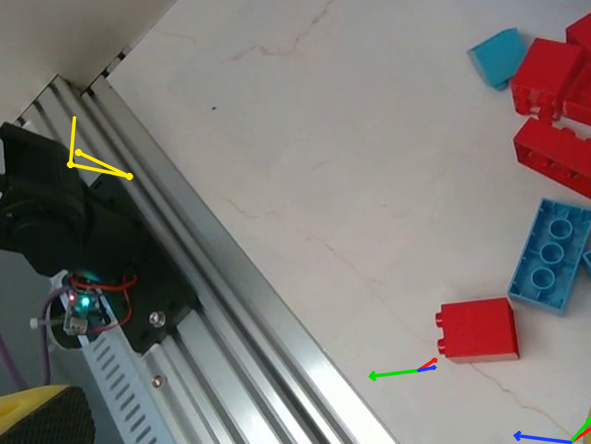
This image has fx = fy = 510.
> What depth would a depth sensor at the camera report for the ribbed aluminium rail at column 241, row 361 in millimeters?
Roughly 393 mm from the viewpoint.
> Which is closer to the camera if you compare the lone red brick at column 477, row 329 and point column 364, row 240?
Closer: the lone red brick at column 477, row 329
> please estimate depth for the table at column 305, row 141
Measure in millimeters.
Approximately 435 mm.
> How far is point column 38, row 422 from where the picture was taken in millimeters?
81 mm or so.
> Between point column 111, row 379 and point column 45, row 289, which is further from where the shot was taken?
Point column 45, row 289 is further.
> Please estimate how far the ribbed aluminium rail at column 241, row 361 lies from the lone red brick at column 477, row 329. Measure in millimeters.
They're about 188 mm apart.
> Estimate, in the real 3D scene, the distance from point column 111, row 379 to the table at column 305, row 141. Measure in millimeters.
Just about 264 mm.
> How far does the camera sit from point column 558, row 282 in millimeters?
287 mm from the camera.
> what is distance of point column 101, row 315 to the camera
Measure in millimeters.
Close to 470 mm.
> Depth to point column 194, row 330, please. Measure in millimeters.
Maybe 422 mm.
